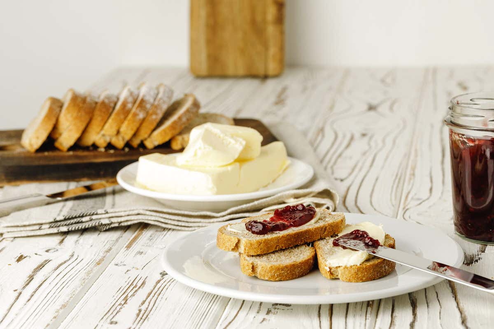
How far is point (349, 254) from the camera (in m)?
0.684
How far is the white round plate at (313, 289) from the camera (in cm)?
69.2
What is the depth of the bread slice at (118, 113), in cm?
103.7
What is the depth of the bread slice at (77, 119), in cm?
102.2
